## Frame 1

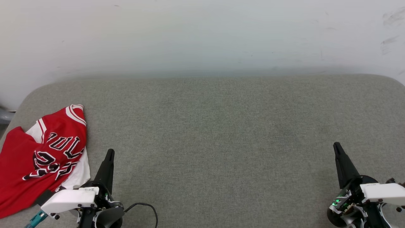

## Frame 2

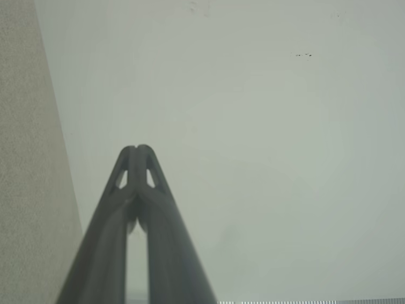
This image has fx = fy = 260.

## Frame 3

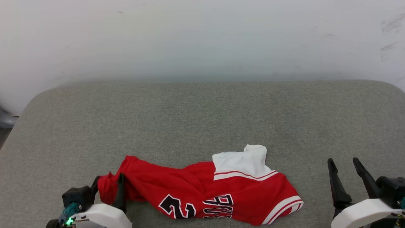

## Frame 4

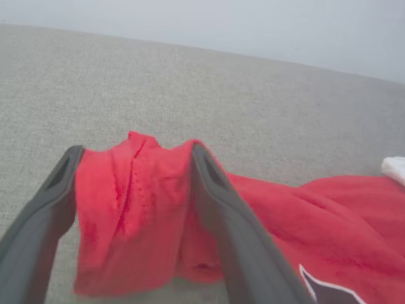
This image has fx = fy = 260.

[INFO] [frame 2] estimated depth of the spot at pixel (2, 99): 195 mm
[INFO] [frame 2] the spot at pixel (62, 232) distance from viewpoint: 350 mm
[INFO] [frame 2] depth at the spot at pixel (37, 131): 264 mm
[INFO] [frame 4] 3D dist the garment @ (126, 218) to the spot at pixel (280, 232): 114 mm
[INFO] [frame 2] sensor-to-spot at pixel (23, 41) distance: 226 mm
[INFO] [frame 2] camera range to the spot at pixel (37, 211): 270 mm
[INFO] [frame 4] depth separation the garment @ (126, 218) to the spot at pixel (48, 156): 100 mm
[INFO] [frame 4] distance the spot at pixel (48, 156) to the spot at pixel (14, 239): 157 mm
